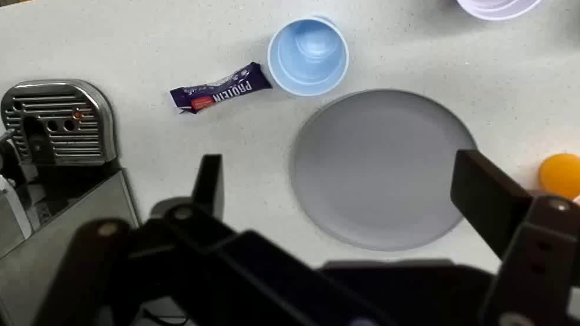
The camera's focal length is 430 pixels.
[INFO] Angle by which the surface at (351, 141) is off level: 2°
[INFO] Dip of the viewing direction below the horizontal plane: 63°
